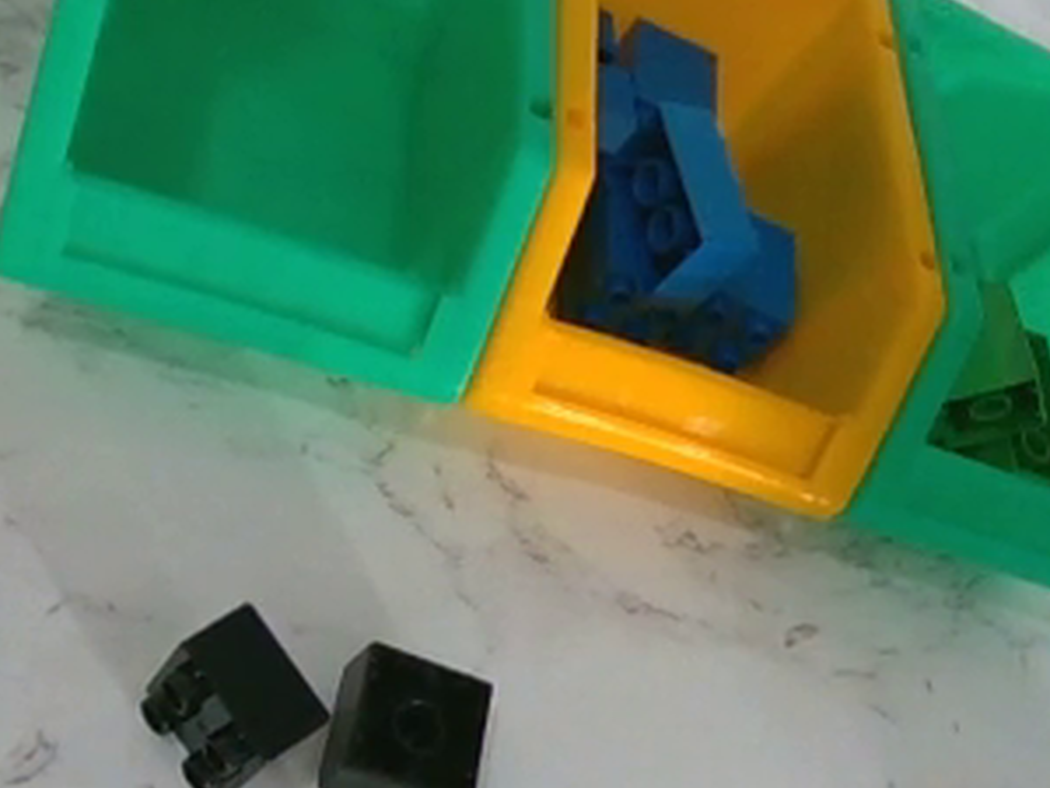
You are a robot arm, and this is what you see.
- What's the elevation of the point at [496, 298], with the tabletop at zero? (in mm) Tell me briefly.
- It's 53 mm up.
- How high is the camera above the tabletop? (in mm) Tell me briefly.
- It's 297 mm up.
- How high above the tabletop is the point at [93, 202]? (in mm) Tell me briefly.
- It's 44 mm up.
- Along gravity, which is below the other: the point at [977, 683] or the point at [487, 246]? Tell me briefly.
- It's the point at [977, 683].
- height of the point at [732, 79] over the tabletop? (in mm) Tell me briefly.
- Its height is 28 mm.
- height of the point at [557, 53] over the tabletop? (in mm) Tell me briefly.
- It's 79 mm up.
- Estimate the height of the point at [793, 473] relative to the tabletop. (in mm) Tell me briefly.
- Its height is 35 mm.
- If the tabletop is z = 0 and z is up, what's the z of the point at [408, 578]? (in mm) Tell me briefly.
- Its height is 0 mm.
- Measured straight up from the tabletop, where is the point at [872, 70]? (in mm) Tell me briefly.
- It's 75 mm up.
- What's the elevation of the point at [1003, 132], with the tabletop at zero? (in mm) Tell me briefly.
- Its height is 54 mm.
